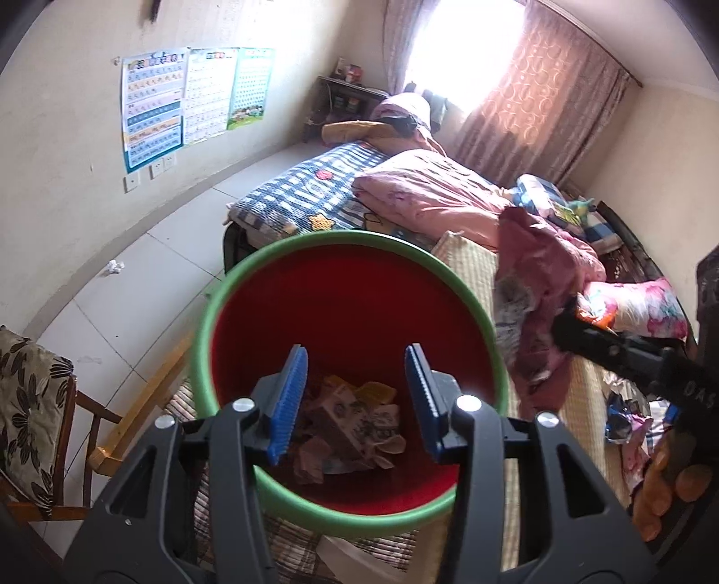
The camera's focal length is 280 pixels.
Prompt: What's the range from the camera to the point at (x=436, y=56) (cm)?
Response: About 195.7 cm.

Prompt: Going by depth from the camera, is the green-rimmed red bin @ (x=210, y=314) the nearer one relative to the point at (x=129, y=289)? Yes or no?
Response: Yes.

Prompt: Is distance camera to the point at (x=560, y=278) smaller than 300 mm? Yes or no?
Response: Yes.

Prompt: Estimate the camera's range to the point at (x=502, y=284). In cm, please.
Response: About 16.9 cm.

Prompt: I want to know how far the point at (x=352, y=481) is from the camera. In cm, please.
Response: About 26.1 cm.

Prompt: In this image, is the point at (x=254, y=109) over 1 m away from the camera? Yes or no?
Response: Yes.

